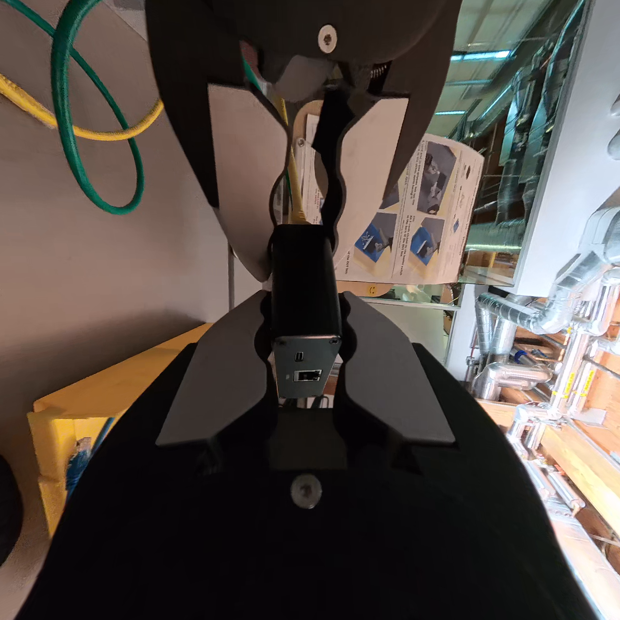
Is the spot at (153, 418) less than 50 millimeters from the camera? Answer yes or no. no
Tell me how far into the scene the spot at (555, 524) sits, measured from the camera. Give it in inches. 81.2 inches
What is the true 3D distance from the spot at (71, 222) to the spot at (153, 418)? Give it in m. 0.279 meters
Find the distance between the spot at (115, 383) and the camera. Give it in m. 0.256 meters
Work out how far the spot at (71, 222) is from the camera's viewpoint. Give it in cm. 24.6 centimeters
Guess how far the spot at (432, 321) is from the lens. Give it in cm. 434.0 centimeters
